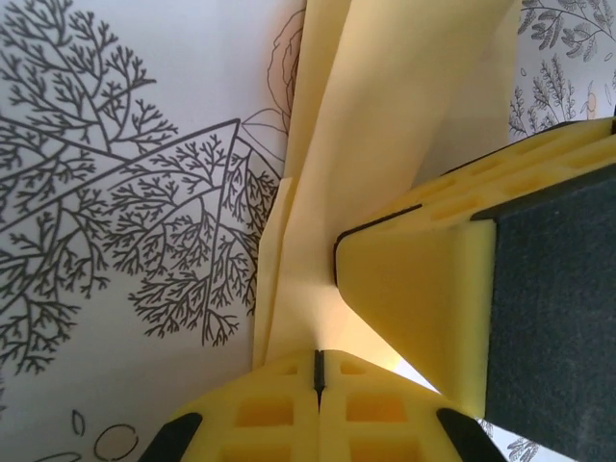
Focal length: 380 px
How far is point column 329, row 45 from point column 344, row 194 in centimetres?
3.5
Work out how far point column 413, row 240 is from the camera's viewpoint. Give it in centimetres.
6.5
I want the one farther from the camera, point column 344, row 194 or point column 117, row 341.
point column 344, row 194
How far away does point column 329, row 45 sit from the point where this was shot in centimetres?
8.7
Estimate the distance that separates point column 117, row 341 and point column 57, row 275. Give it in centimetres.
1.6
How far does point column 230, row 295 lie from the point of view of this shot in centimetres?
8.2
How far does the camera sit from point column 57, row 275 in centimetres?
6.3
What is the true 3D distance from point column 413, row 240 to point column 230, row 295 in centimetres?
4.1
